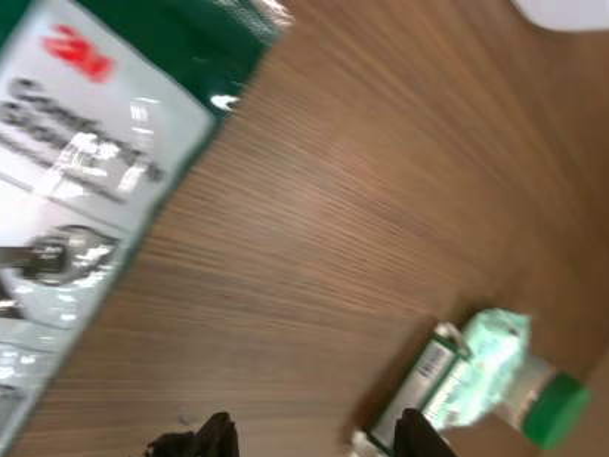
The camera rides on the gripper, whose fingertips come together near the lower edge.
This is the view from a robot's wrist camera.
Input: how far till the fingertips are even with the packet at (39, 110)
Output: 5.7 centimetres
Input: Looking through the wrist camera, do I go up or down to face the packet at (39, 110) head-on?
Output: Up
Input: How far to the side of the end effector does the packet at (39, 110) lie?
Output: 7.1 centimetres to the left
